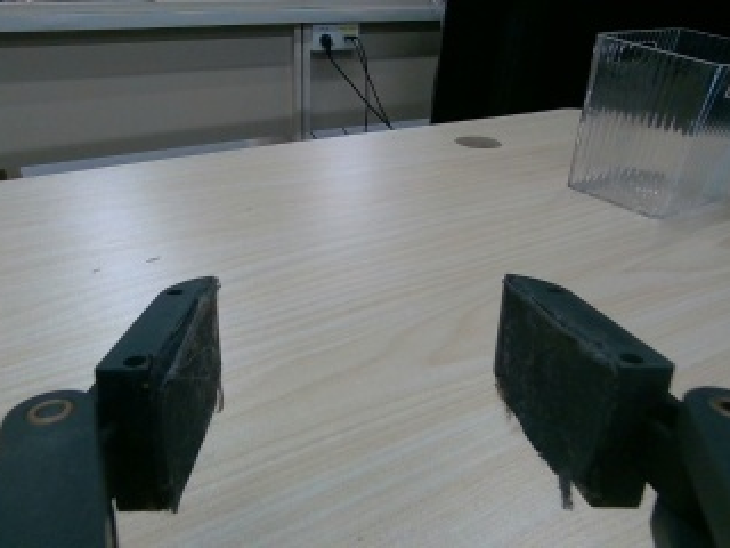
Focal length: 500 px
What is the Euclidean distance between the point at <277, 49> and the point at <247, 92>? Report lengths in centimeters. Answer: approximately 16.3 cm
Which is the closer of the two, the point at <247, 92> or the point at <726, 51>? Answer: the point at <726, 51>
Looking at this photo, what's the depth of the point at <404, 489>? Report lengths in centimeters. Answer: approximately 16.9 cm
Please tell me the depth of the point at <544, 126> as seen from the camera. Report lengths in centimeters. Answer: approximately 61.9 cm
